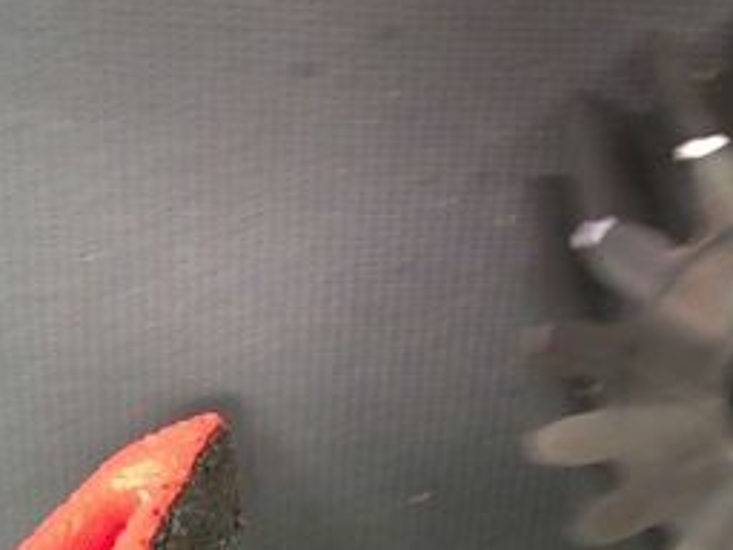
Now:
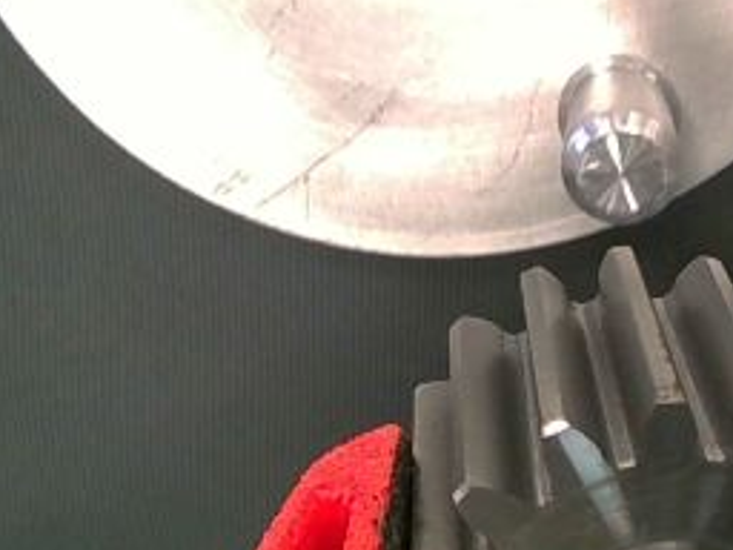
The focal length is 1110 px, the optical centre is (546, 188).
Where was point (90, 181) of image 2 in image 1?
out of view
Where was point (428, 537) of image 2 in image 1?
on the gripper
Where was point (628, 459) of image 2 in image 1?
moved
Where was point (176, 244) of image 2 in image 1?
out of view
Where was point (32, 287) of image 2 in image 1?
out of view
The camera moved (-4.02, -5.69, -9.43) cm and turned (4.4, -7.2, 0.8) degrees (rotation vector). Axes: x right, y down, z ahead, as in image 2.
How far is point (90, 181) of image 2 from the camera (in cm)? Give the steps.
Match in image 1: out of view, so can't triangulate
Depth ≈ 17.1 cm
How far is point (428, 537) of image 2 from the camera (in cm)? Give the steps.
Match in image 1: it moves with the camera, so can't triangulate
Depth ≈ 8.5 cm
